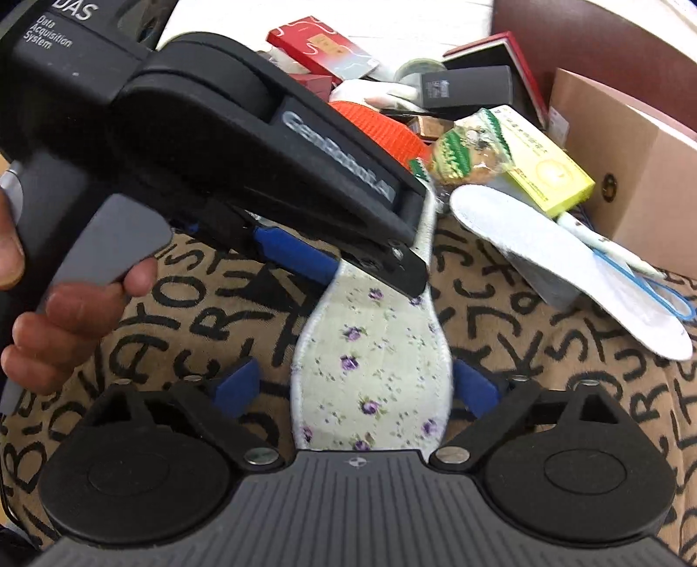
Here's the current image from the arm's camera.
Which is nearest the camera out of the cardboard box at 627,175 and pixel 426,63? Return JSON.
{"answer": "cardboard box at 627,175"}

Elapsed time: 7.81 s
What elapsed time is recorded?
7.81 seconds

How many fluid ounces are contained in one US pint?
16 US fluid ounces

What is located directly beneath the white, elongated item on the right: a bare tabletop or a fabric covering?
The white, elongated item lies above a fabric covering.

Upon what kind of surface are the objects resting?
A brown cloth with black lettering

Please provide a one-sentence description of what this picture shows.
A hand holds a black gripper device over a floral-patterned, padded item on a cloth printed with letters, with assorted boxes and other objects behind it.

